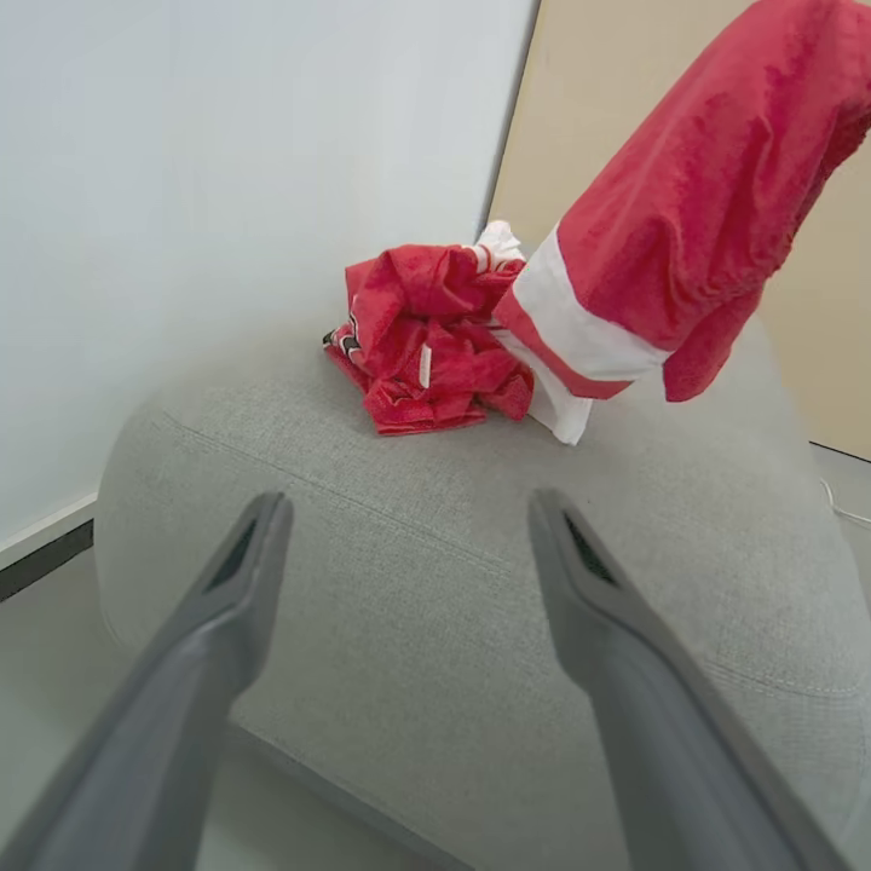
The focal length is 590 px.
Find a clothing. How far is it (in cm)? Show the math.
Position in the image: (628, 306)
Edges: (633, 134), (790, 240)
Size in the image = √((790 - 633)² + (240 - 134)²) = 189 px
Physical size ≈ 9.2 cm
Distance = focal length × physical size / size in the image = 590 × 9.2 / 189 = 28.7 cm
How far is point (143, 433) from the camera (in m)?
0.430
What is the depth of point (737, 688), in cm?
31.1
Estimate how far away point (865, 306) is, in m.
1.330
